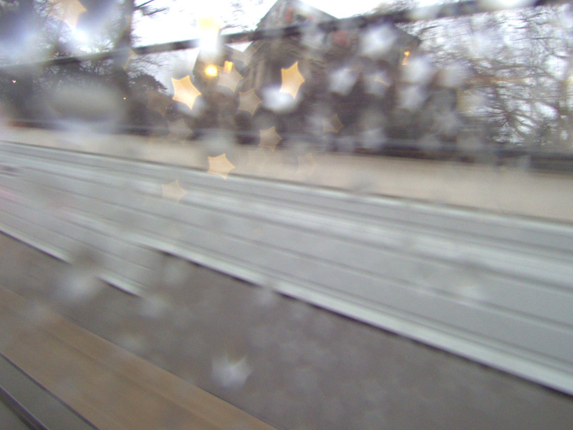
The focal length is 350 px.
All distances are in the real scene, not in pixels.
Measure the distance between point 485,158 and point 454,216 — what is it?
7189 mm

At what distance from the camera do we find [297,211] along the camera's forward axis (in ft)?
8.37

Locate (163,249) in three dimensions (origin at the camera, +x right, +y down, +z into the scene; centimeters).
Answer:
(-113, 31, 334)

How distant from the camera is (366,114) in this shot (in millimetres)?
2223

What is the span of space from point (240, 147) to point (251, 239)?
1025 cm

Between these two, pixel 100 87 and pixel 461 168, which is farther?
pixel 461 168

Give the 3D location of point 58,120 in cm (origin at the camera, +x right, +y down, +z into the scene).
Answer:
(-319, -127, 520)

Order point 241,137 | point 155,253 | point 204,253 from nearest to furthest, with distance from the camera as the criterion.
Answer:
point 204,253 → point 155,253 → point 241,137

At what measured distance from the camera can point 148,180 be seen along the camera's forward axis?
3.55m

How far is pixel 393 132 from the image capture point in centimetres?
236

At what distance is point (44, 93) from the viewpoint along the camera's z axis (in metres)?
5.43

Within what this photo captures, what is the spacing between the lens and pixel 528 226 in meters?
1.76

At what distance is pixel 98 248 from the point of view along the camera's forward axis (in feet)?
12.8

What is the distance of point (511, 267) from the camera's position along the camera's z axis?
179 centimetres

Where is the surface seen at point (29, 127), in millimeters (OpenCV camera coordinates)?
(-3605, -1190, 5234)

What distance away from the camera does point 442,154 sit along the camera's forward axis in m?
8.35

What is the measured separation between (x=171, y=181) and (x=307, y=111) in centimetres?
158

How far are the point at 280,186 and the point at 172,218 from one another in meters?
1.23

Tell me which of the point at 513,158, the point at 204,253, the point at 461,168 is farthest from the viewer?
the point at 461,168

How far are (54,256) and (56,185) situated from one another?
2.76 ft

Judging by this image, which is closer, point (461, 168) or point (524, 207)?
point (524, 207)

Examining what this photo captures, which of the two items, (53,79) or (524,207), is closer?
(524,207)

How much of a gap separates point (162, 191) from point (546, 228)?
303 centimetres
